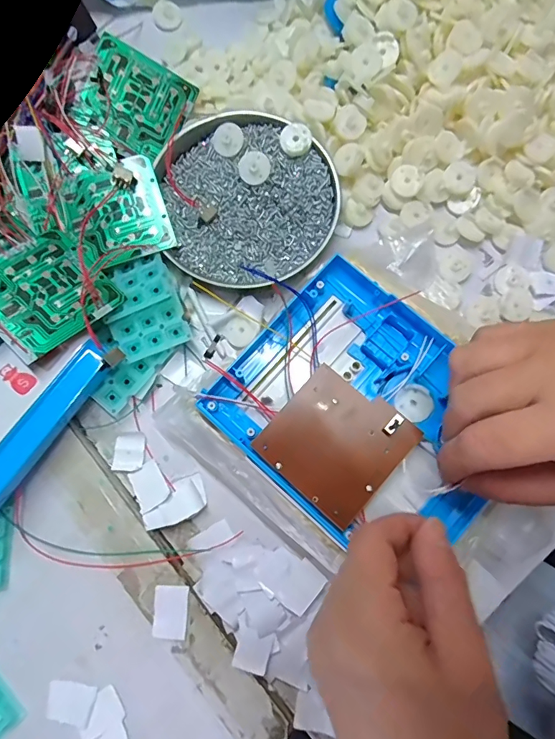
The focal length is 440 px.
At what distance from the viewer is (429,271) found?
316 millimetres

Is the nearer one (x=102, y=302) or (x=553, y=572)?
(x=102, y=302)

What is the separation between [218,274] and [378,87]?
0.175 m

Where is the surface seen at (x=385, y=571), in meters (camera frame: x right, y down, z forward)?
(0.046, 0.087, 0.189)

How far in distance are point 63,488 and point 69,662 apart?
103 mm

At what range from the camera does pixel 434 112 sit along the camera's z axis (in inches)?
12.43

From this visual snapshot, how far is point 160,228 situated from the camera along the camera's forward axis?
305 mm

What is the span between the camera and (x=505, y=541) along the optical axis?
0.256 m

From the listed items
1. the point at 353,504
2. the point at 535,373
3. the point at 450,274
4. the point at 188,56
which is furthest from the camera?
the point at 188,56

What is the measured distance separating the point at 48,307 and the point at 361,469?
0.218 metres

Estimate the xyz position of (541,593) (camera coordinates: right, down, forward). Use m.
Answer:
(0.190, 0.161, 0.317)

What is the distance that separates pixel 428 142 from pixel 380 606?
30.5cm

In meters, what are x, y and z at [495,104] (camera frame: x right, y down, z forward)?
(0.155, -0.188, 0.312)

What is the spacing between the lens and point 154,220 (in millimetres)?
306

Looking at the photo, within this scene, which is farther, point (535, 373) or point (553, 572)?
point (553, 572)

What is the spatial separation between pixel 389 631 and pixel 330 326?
0.174 metres

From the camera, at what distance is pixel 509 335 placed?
212 millimetres

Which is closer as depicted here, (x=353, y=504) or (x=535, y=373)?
(x=535, y=373)

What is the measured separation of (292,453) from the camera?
26.3 centimetres

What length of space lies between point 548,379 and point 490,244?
17.8 cm

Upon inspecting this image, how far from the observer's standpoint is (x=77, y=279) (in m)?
0.290

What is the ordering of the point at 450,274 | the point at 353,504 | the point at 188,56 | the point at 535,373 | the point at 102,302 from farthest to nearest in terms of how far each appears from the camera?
1. the point at 188,56
2. the point at 450,274
3. the point at 102,302
4. the point at 353,504
5. the point at 535,373

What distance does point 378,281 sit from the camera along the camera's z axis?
286 mm
